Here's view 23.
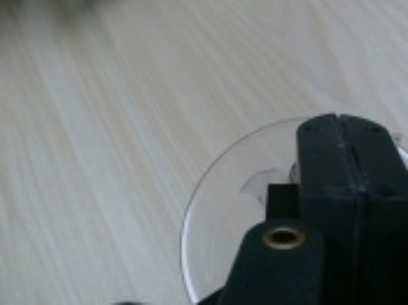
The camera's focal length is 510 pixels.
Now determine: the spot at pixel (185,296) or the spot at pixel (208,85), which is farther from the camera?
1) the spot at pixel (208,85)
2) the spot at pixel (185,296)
1) the spot at pixel (208,85)
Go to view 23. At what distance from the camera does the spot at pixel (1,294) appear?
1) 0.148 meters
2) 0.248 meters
2) 0.248 meters
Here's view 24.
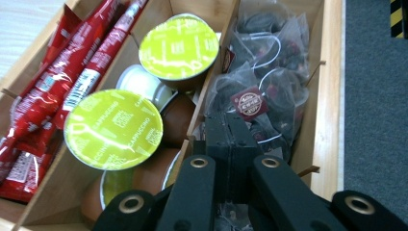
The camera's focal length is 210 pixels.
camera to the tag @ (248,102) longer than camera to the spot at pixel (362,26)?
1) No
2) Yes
1) No
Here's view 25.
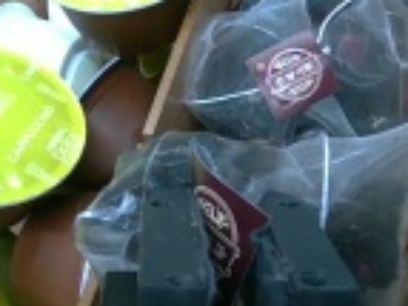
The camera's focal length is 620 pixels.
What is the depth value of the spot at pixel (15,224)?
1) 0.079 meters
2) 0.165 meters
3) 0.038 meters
2) 0.165 meters
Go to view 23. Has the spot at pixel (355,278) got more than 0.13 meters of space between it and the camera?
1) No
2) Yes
1) No
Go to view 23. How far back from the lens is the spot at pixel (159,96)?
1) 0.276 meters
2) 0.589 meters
1) 0.276 meters
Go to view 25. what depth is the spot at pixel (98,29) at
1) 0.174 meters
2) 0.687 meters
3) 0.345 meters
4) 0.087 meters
1) 0.174 meters
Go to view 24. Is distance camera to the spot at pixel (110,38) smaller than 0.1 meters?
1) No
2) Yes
1) No
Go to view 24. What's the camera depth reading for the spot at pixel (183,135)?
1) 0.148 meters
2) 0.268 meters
1) 0.148 meters
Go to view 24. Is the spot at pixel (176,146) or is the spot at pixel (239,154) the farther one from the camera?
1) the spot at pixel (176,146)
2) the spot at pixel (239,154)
1) the spot at pixel (176,146)
